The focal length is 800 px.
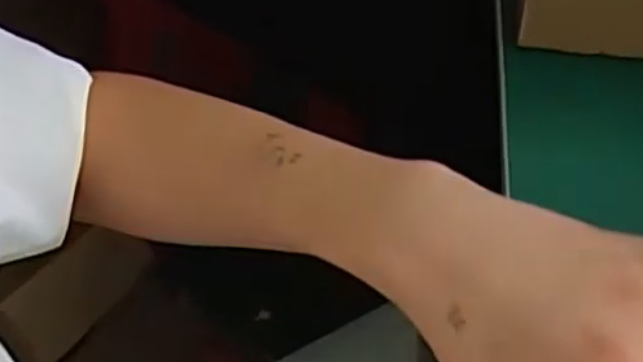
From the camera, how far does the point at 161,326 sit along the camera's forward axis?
951 millimetres

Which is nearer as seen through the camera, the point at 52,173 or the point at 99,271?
the point at 52,173

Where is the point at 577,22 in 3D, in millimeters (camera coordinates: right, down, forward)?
(151, -93, 450)

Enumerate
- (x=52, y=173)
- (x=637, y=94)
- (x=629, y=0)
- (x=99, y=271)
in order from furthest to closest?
(x=99, y=271)
(x=637, y=94)
(x=629, y=0)
(x=52, y=173)

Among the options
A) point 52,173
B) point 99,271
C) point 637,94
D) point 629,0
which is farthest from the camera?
point 99,271

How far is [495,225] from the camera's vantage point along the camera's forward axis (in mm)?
307

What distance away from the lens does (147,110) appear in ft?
1.344

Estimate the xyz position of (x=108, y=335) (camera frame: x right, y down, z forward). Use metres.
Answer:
(-0.233, 0.170, 0.941)

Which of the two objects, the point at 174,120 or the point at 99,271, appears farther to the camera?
the point at 99,271

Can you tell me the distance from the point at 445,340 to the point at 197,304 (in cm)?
69.2

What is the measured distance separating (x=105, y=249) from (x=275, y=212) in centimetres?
46.3

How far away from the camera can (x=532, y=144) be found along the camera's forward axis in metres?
0.536

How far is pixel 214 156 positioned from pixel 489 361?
0.161 metres

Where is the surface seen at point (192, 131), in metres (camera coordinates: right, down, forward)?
(-0.060, -0.024, 0.390)

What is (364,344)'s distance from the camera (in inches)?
24.55

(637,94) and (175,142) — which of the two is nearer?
(175,142)

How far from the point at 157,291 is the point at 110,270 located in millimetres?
195

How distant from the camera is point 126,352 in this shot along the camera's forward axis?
93.8cm

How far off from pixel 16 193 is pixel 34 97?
5.0 cm

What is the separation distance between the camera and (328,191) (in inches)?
13.31

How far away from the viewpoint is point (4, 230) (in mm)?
349

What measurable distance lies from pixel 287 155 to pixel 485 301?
115 mm

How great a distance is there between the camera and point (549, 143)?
531 mm
